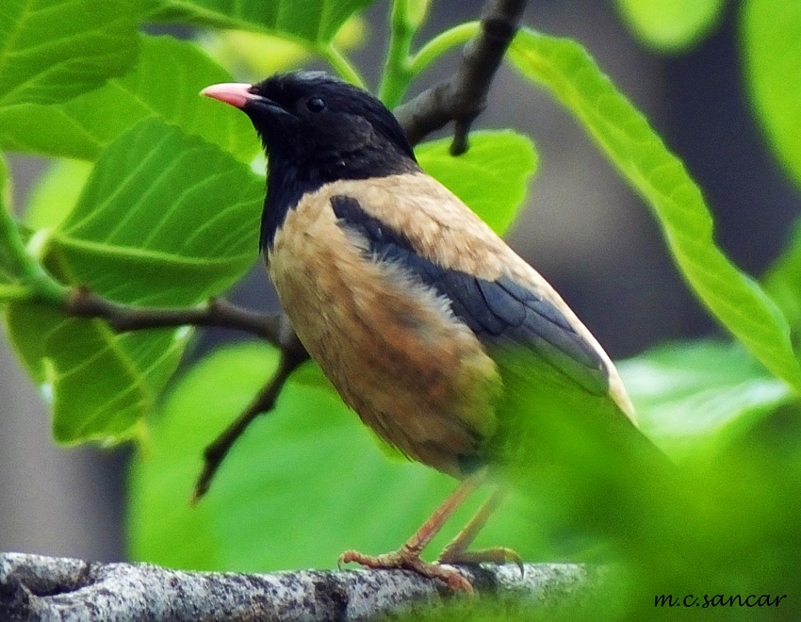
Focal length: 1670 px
how wide the bird is? 66 mm, roughly.
The bird is how far from the camera? That's 483 mm.
